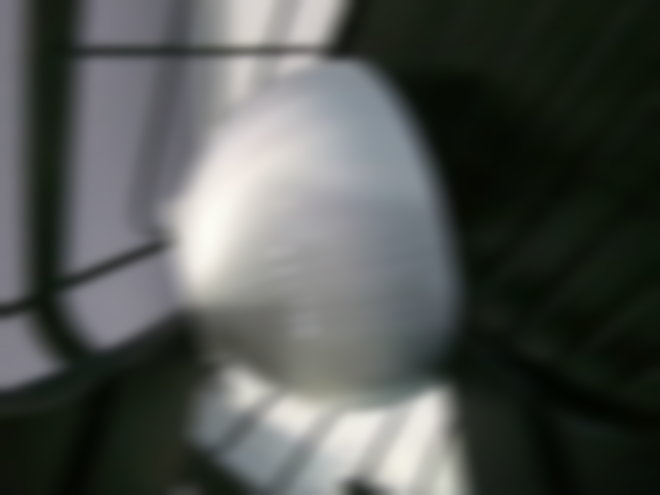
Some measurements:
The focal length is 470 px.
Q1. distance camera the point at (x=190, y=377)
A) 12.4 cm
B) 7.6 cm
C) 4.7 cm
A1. A

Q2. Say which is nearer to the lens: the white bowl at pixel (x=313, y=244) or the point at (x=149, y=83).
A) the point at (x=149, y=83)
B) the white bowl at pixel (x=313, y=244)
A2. B

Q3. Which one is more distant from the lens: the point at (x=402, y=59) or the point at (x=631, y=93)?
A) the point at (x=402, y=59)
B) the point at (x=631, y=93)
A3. A

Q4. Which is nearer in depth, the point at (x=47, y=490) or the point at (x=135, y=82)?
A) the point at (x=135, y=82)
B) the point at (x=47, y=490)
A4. B

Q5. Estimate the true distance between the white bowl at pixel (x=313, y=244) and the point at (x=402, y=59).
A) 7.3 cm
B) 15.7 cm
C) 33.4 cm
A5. B

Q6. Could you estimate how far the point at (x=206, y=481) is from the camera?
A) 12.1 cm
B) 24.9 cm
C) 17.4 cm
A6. C

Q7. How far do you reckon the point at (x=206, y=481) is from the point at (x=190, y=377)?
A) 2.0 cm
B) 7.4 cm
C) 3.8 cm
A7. B

